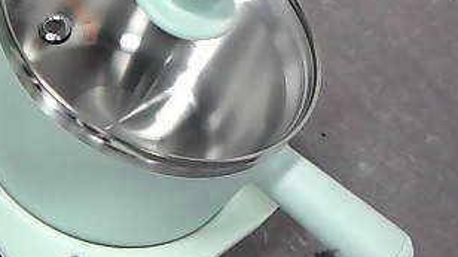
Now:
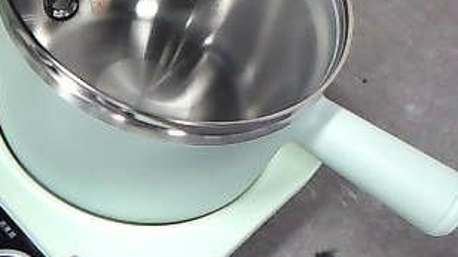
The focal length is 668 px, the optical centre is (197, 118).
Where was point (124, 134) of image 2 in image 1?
[99, 155]
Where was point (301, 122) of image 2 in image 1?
[264, 166]
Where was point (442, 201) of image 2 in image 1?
[385, 255]
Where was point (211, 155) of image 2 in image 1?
[181, 184]
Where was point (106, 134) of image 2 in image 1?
[82, 154]
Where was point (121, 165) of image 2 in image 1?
[94, 184]
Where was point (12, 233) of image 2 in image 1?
out of view
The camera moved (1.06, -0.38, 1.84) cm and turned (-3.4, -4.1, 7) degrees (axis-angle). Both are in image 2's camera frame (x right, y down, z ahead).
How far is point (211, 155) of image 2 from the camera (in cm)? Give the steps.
Same point in image 1: (181, 184)
Lens distortion: small
Without the rotation = (181, 184) rotated by (3.4, 4.1, -7) degrees = (234, 143)
Shift in x = 234 − 211 = 23 px
Pixels from centre = 234 − 197 = 37 px
Depth = (focal length × move right − pixels from centre × move ahead) ÷ shift = (668 × 1.06 − 37 × 1.84) ÷ 23 = (708.08 − 68.08) ÷ 23 = 640 ÷ 23 = 27.8 cm
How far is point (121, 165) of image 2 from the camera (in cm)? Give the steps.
Same point in image 1: (94, 184)
Lens distortion: small
Without the rotation = (94, 184) rotated by (3.4, 4.1, -7) degrees = (149, 153)
Shift in x = 149 − 121 = 28 px
Pixels from centre = 149 − 197 = -48 px
Depth = (focal length × move right − pixels from centre × move ahead) ÷ shift = (668 × 1.06 − (-48) × 1.84) ÷ 28 = (708.08 − (-88.32)) ÷ 28 = 796.4 ÷ 28 = 28.4 cm
